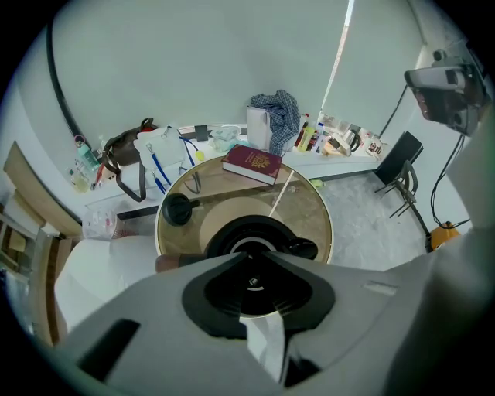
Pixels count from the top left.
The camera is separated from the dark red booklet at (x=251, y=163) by 17.9in.
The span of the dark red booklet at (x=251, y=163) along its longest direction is 8.7in.
